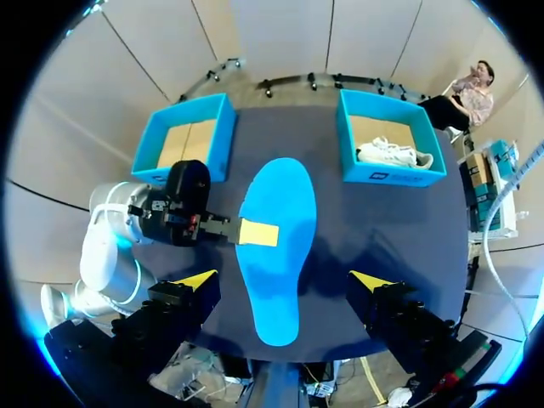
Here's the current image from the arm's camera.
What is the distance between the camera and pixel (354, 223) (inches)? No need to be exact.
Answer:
21
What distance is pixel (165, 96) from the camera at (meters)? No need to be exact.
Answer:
1.41
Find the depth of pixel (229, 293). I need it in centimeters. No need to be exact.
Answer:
53
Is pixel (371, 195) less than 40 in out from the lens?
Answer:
yes
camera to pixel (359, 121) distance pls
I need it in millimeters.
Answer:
611
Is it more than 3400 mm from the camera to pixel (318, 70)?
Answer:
no
